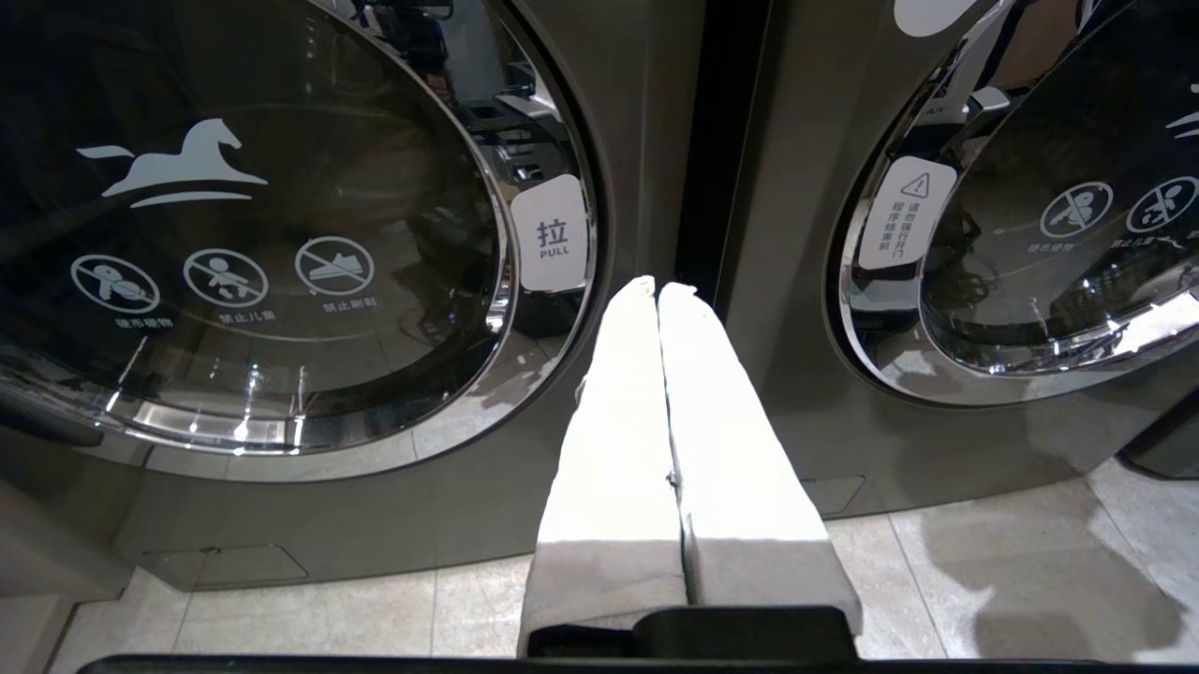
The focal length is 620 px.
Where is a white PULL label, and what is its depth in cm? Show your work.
Pixel: (552, 234)
Edges: (519, 242), (587, 230)
Size in the image = √((587 - 519)² + (242 - 230)²) = 69 px
Physical size ≈ 5.0 cm
Depth = focal length · physical size / size in the image = 620 · 5.0 / 69 = 44.9 cm
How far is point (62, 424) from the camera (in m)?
0.503
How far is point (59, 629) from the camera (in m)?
0.816
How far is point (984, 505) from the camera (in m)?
0.925
